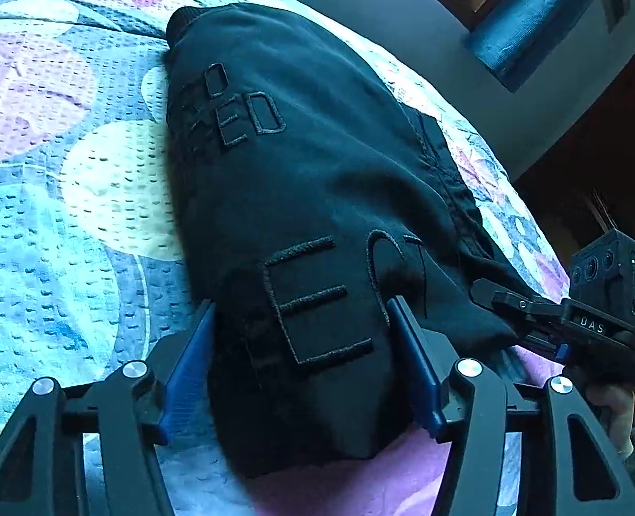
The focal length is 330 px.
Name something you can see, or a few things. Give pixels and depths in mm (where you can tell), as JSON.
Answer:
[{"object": "patterned bedspread", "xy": [6, 207]}, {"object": "black garment", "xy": [303, 153], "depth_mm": 135}]

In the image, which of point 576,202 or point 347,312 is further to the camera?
point 576,202

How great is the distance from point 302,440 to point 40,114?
0.214m

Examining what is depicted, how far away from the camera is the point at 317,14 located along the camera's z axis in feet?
1.552

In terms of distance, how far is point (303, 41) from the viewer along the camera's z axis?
0.633ft

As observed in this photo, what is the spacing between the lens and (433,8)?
0.734m

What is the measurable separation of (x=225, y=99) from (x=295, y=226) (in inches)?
3.12

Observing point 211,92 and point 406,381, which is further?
point 211,92

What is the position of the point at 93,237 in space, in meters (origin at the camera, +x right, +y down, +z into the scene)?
(-0.103, -0.007, 0.129)

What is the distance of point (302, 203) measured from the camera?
12.2 centimetres

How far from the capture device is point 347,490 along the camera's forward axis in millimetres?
130

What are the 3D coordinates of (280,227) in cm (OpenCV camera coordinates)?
(-1.3, -1.1, 11.8)

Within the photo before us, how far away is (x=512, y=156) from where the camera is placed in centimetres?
173.5

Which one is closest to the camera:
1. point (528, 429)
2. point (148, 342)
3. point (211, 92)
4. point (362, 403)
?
point (528, 429)

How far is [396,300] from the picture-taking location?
11.4 cm

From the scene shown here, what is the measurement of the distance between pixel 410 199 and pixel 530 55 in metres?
1.129

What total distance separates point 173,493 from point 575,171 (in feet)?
7.757

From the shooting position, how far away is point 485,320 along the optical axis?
6.35 inches
